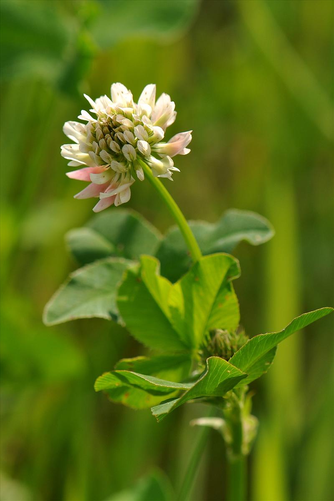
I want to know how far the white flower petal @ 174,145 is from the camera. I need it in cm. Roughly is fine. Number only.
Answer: 16
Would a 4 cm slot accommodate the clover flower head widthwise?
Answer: yep
